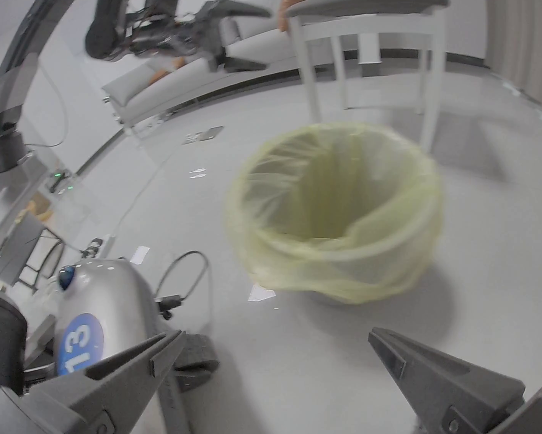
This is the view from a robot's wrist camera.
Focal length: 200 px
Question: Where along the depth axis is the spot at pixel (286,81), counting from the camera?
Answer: roughly 147.4 cm

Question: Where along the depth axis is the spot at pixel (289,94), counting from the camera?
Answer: roughly 121.0 cm

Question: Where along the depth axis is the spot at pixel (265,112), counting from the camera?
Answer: roughly 108.5 cm

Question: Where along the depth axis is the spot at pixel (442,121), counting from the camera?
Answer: roughly 60.1 cm

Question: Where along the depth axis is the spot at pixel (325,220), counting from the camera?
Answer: roughly 33.4 cm

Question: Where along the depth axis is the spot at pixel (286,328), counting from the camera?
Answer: roughly 33.9 cm

